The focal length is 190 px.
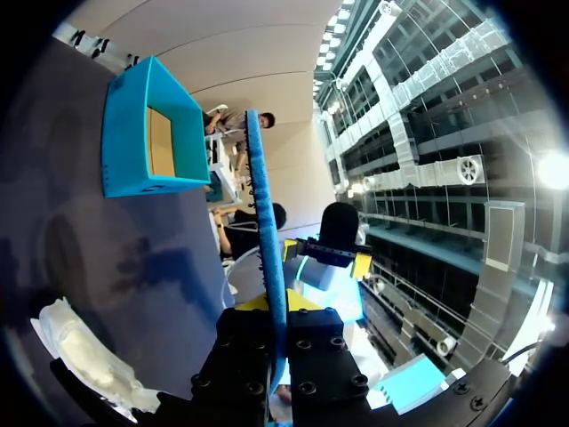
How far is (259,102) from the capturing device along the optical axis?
6.829 ft

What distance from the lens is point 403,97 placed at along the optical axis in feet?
9.85

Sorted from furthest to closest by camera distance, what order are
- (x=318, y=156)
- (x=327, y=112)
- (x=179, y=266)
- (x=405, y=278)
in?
(x=327, y=112), (x=405, y=278), (x=318, y=156), (x=179, y=266)

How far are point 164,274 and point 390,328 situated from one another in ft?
23.93

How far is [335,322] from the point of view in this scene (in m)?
0.06

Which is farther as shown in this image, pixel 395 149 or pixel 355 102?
pixel 355 102

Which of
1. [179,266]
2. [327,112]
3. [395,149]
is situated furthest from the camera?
[327,112]

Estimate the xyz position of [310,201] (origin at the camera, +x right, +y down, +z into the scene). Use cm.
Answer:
(35.1, -20.6, 234.5)

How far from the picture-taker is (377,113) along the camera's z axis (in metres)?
4.03

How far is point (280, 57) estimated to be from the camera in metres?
1.44

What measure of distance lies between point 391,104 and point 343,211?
4.89m

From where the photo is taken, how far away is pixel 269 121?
6.548 feet

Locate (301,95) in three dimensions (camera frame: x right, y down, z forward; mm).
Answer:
(246, -1576, 2051)

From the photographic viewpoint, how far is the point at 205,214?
2.923 feet

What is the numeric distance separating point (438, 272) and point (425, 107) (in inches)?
164.51

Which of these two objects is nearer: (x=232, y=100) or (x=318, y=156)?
(x=232, y=100)

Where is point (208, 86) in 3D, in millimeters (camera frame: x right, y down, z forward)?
(-863, -1523, 1671)

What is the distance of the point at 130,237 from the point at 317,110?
7.73m

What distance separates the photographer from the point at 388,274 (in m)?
5.63

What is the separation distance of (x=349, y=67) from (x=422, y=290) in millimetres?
7068

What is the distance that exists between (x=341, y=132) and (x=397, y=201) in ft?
10.43

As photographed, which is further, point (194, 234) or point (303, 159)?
point (303, 159)

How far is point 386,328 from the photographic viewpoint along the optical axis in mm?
5162
